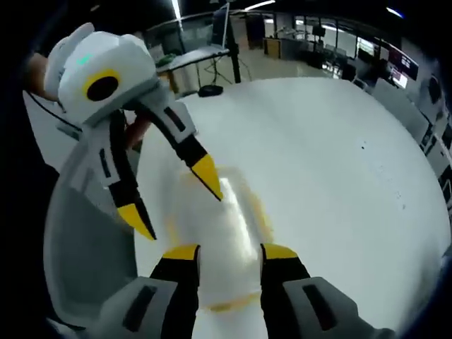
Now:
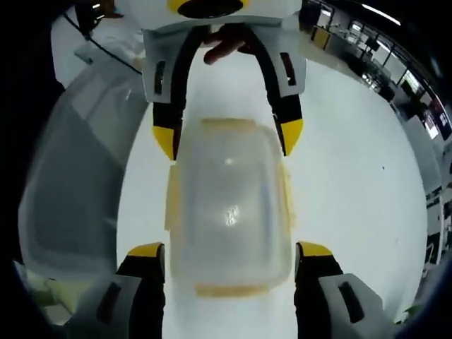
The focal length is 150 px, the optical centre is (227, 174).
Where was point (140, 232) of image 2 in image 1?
hidden
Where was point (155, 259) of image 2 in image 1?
on the gripper
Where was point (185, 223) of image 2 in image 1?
hidden
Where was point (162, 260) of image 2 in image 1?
on the gripper
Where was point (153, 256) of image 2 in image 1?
on the gripper
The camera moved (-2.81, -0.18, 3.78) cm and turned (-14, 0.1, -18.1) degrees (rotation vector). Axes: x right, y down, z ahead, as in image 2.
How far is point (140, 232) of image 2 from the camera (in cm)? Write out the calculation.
Same point in image 1: hidden, so can't triangulate
Estimated depth: about 18.2 cm
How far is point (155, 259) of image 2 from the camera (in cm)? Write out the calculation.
Same point in image 1: it moves with the camera, so can't triangulate
Estimated depth: about 7.6 cm
